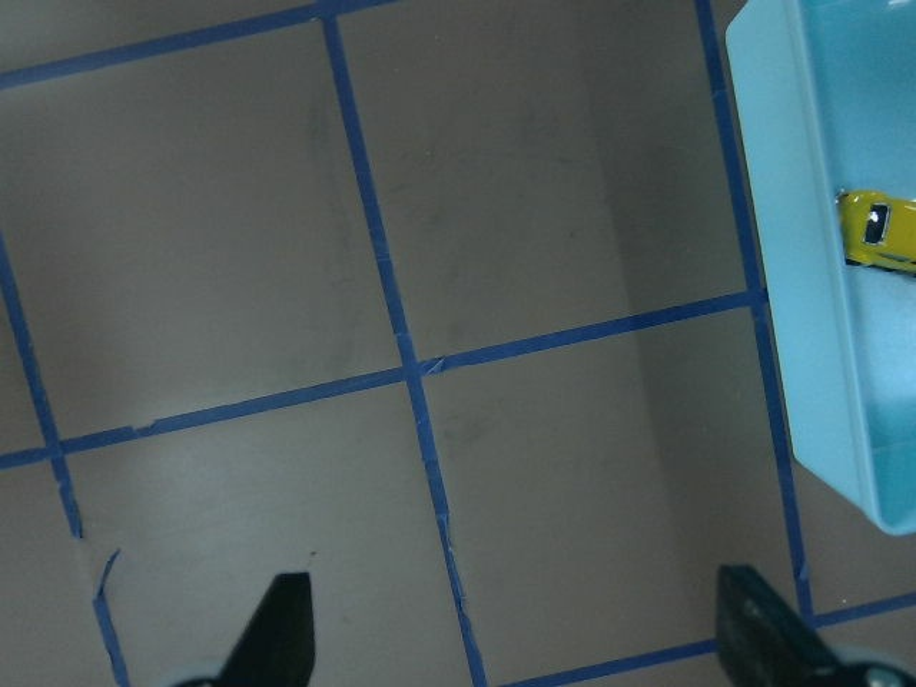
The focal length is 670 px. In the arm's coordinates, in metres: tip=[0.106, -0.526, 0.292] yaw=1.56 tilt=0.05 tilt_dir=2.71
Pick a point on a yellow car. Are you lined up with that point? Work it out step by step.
Yellow car: pixel (876, 221)
Going straight down, the gripper lands at: (471, 400)
Gap right in the image ≈ 0.257 m
Gap up in the image ≈ 0.112 m
Image right, in the arm's axes = (cos(yaw), sin(yaw)) = (cos(1.56), sin(1.56)) = (0.011, 1.000)
Image up, in the arm's axes = (-sin(yaw), cos(yaw)) = (-1.000, 0.011)
Move = gap right × image right + gap up × image up = 0.257 × (0.011, 1.000) + 0.112 × (-1.000, 0.011) = (-0.109, 0.258) m
Target = tip + move = (0.106, -0.526) + (-0.109, 0.258) = (-0.003, -0.268) m
Distance to move = √((-0.109)² + 0.258²) = 0.280 m
Lined up (within 0.02 m)? 0.280 ≥ 0.02, so no
